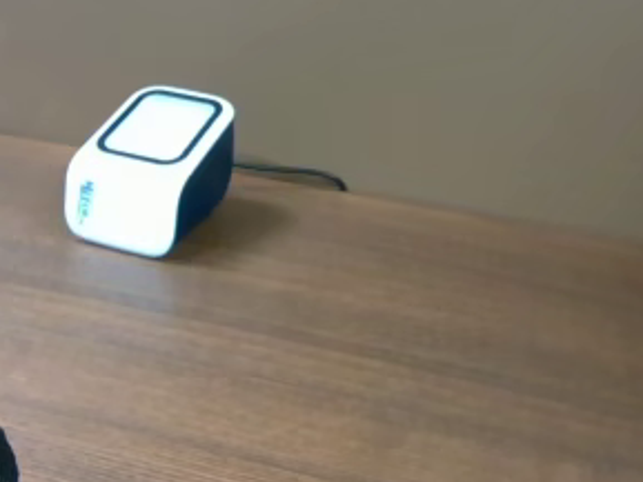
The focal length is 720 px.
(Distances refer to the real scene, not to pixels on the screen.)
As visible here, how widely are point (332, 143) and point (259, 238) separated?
0.430ft

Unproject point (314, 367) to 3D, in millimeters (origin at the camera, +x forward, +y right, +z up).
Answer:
(421, -3, -73)

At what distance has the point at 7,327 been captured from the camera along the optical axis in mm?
434

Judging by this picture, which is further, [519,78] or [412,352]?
[519,78]

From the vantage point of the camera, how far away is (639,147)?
0.573 meters

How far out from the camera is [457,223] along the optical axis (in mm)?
607

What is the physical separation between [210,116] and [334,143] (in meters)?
0.133

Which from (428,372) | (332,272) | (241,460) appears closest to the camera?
(241,460)

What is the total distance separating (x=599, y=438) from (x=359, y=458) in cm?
13.3

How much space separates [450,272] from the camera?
1.745 feet

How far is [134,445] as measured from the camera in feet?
1.169

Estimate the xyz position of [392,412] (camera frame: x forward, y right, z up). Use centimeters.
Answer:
(39.2, 3.9, -9.2)

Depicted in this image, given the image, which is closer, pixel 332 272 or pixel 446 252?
pixel 332 272

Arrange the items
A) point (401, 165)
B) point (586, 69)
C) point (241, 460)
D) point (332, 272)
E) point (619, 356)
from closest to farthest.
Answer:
point (241, 460) < point (619, 356) < point (332, 272) < point (586, 69) < point (401, 165)

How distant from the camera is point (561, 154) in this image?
59.1 cm

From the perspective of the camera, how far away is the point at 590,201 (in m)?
0.604

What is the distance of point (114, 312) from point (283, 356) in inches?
4.39

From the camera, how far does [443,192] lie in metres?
0.633

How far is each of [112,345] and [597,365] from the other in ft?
0.958

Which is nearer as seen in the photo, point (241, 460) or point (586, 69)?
point (241, 460)

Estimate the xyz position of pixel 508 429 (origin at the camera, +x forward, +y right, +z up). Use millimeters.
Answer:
(385, 101, -101)

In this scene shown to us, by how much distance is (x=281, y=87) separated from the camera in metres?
0.626

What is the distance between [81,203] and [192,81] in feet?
0.587
